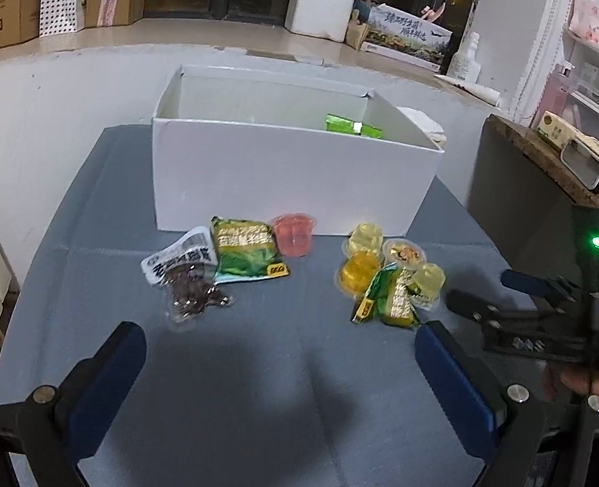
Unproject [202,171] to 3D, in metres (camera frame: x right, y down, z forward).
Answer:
(-0.085, -0.063, 0.271)

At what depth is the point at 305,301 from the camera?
0.285m

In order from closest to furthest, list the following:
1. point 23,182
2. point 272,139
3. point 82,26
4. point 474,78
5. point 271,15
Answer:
point 272,139
point 23,182
point 82,26
point 474,78
point 271,15

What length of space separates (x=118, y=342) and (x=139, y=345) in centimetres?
1.1

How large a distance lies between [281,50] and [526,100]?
0.679 meters

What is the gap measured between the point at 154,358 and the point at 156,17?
102.4 cm

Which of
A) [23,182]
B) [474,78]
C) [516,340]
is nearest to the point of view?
[516,340]

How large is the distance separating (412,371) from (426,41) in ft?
3.169

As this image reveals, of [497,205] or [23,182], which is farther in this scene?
[497,205]

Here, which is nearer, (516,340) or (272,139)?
(516,340)

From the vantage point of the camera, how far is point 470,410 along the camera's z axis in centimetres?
7.2

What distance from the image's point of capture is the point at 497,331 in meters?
0.187

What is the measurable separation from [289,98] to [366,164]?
206 millimetres

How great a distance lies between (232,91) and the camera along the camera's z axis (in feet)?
1.354

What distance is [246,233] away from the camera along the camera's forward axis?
29.2 centimetres

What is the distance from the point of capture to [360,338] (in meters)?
0.268

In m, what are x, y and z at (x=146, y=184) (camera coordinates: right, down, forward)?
(-0.183, -0.070, 0.358)

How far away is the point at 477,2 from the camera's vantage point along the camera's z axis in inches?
27.32

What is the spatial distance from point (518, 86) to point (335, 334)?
832 mm

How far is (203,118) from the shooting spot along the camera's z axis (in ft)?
1.414

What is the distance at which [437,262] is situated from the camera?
36.9 cm

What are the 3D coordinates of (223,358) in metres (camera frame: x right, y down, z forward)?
(-0.055, 0.085, 0.227)

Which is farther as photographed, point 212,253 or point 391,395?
point 212,253
